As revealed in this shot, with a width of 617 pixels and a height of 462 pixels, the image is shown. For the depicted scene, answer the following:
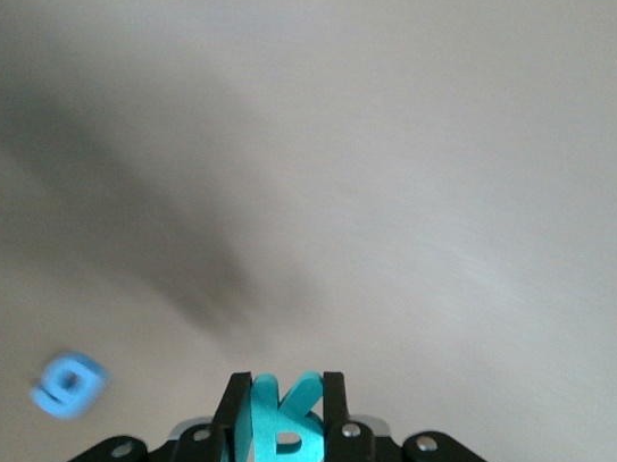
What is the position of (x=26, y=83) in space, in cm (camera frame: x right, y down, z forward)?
(-13.9, -7.3, 21.8)

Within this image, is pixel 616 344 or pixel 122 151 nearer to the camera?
pixel 122 151

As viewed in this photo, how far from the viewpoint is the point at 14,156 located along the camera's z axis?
221 millimetres

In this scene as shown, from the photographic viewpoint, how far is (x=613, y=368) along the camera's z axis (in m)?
0.251

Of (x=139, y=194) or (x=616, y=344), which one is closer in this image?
(x=139, y=194)

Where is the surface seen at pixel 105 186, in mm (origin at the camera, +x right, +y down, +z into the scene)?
(-104, -23, 225)

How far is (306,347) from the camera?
0.240 metres

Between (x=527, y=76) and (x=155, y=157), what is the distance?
0.198 metres

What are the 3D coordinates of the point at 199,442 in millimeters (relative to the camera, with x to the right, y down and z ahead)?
(-28, 55, 113)

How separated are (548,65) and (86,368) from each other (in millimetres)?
290

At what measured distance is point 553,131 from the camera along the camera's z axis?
232 mm

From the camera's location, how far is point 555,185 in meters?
0.236

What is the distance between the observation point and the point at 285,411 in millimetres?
145

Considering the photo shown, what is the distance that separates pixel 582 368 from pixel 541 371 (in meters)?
0.025

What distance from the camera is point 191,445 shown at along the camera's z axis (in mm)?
111

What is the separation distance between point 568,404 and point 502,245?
0.346ft

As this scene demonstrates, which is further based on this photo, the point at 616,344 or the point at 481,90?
the point at 616,344

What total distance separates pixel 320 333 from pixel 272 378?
8.9 cm

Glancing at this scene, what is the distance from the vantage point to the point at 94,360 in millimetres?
236

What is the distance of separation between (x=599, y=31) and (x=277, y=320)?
229mm

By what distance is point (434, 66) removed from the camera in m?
0.225
